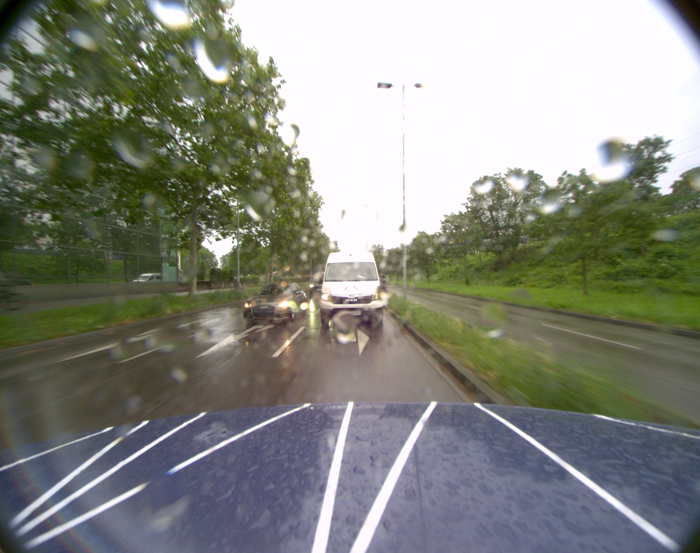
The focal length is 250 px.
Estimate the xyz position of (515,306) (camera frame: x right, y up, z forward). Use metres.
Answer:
(9.61, -1.56, 14.35)

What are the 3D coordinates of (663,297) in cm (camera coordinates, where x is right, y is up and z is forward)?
(1567, -93, 1234)

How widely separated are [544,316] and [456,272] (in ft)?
116

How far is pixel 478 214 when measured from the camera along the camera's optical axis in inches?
1302

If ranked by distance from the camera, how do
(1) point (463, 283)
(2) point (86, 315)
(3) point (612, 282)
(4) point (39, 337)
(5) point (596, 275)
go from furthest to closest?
1. (1) point (463, 283)
2. (5) point (596, 275)
3. (3) point (612, 282)
4. (2) point (86, 315)
5. (4) point (39, 337)

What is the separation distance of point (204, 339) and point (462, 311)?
11.1 meters

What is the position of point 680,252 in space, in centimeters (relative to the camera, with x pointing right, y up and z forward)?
(2095, 171, 1565)

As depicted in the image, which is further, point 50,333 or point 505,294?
point 505,294

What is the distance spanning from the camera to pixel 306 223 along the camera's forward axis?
28.2 metres

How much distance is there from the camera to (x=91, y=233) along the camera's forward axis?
25.8 m

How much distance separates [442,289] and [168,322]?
24.8 metres

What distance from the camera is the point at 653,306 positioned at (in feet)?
35.8

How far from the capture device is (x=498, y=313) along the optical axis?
11.8m

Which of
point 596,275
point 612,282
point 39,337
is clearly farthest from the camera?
point 596,275

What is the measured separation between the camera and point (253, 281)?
46088 millimetres

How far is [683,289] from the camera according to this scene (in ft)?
40.7

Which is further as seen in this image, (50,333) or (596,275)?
(596,275)

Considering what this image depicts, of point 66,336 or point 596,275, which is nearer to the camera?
point 66,336

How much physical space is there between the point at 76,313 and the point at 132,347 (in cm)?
715

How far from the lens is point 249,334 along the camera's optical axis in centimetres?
757

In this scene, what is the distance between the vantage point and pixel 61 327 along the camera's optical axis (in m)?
7.82

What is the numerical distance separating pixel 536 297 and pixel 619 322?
8.24 m

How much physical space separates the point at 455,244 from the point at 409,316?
2685 centimetres
